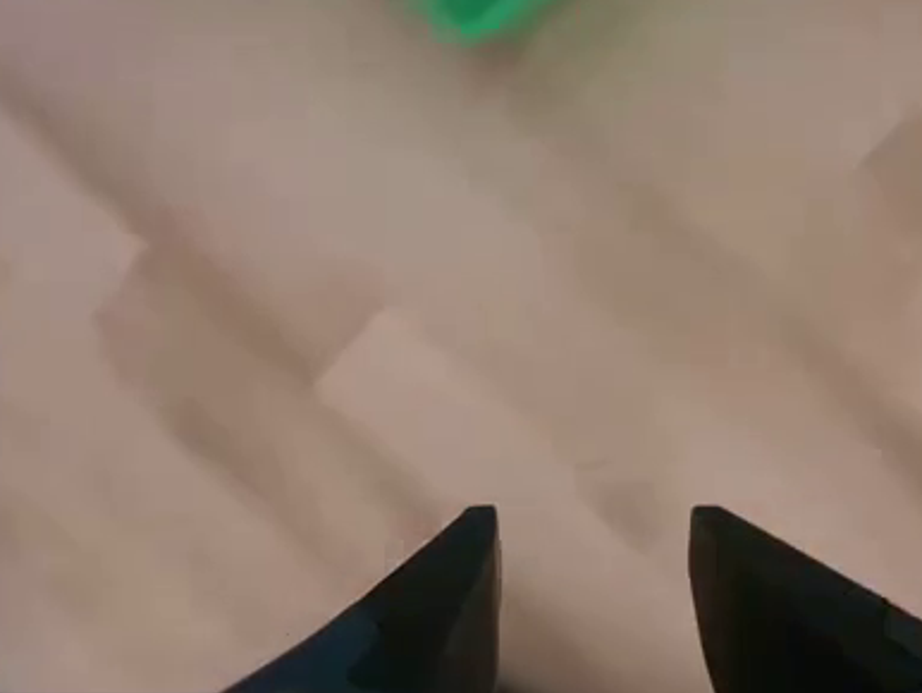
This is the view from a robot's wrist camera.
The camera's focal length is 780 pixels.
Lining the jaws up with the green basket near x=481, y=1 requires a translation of 1.0in left and 3.3in up.
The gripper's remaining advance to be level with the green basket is 5.3in.
